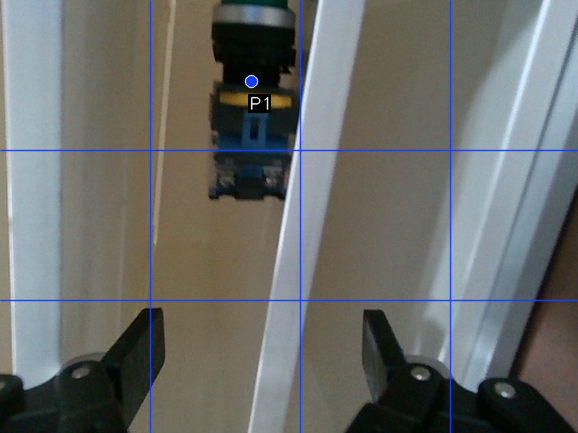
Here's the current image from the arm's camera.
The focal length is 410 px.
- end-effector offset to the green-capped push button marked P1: 2 mm to the left / 98 mm up / 17 mm back
